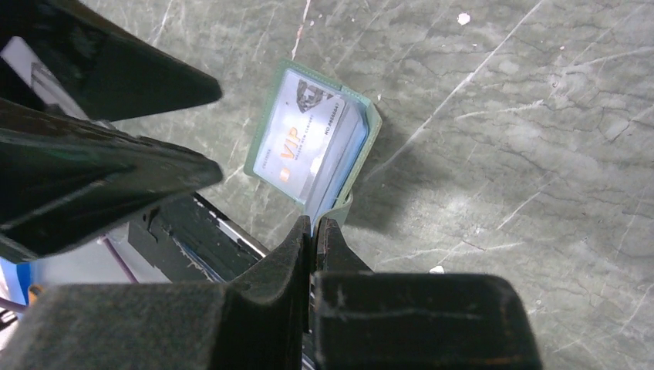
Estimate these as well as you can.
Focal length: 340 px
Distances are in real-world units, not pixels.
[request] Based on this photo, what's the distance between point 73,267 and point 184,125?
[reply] Approx. 0.408 m.
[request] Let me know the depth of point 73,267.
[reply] Approx. 0.564 m.
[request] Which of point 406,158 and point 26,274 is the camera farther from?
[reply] Point 26,274.
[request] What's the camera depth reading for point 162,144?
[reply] Approx. 0.136 m.
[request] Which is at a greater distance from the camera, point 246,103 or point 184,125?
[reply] Point 184,125.
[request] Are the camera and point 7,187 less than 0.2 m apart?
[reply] Yep.
